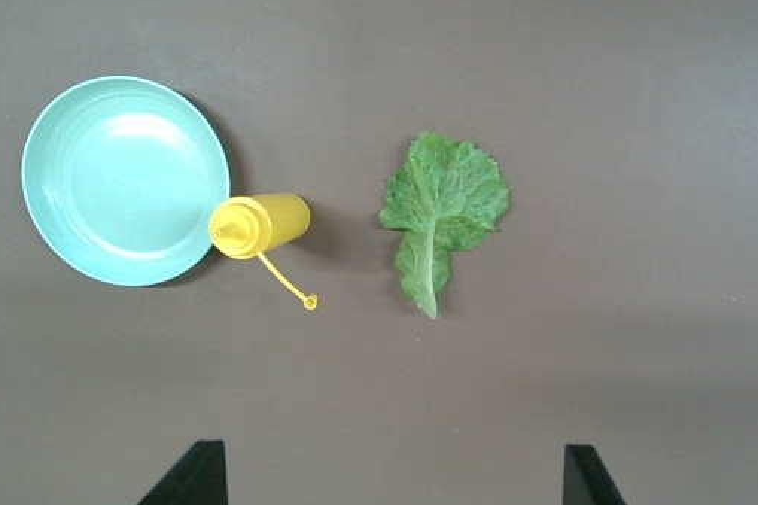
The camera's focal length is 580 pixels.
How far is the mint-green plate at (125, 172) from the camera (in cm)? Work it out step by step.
Physical span ~ 19.9 cm
Opposite edges: (89, 276), (157, 84)
Apparent span = sqrt((157 - 89)**2 + (276 - 84)**2) = 204 px
Depth = focal length * physical span / apparent span = 580 * 19.9 / 204 = 56.6 cm
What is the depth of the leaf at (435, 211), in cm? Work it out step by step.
Physical span ~ 13.7 cm
Opposite edges: (397, 267), (479, 149)
Apparent span = sqrt((479 - 397)**2 + (267 - 149)**2) = 144 px
Depth = focal length * physical span / apparent span = 580 * 13.7 / 144 = 55.2 cm
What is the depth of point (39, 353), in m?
0.593
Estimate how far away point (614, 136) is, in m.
0.559
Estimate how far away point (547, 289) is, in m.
0.580
